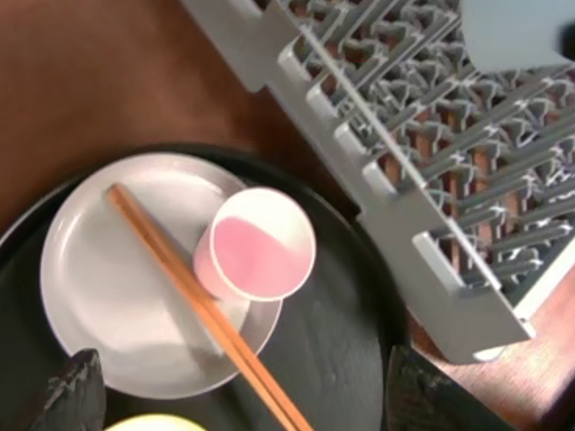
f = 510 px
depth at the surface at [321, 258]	46 centimetres
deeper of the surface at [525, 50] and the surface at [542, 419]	the surface at [542, 419]
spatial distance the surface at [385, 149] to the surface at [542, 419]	31 centimetres
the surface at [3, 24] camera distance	41 centimetres
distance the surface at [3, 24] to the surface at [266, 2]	23 centimetres
